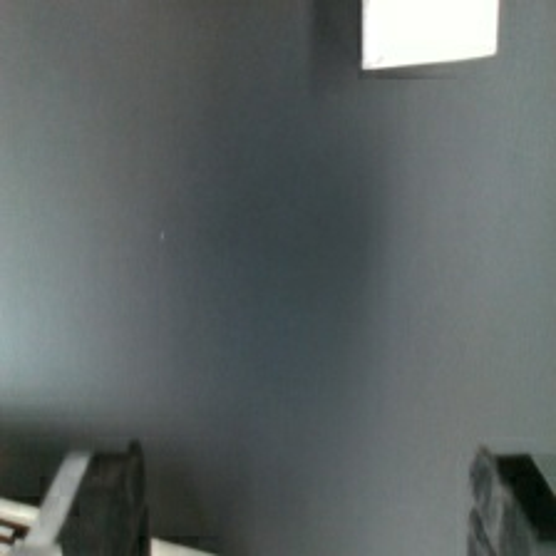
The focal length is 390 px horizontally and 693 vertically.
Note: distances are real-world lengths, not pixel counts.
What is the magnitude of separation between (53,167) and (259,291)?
0.256ft

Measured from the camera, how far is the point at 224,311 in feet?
0.490

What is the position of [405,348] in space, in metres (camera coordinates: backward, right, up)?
(-0.153, 0.048, -0.017)

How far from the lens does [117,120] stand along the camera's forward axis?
0.140 m

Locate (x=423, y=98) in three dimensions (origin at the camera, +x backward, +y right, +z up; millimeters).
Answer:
(-141, 51, 35)

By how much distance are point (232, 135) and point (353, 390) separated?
0.238 feet

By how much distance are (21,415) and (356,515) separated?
0.134 m

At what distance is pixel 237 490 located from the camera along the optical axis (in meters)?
0.157

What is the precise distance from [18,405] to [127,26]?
92mm

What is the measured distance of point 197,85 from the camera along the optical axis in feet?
0.455

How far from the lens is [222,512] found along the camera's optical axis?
6.25 inches

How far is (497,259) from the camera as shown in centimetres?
15.0

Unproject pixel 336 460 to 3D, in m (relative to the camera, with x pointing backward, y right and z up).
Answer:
(-0.157, 0.022, -0.042)

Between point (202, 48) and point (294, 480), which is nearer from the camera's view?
point (202, 48)

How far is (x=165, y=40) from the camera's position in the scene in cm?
13.7

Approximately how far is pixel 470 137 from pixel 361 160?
0.131 ft

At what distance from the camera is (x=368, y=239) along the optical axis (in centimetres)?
14.7

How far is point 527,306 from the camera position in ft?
0.500
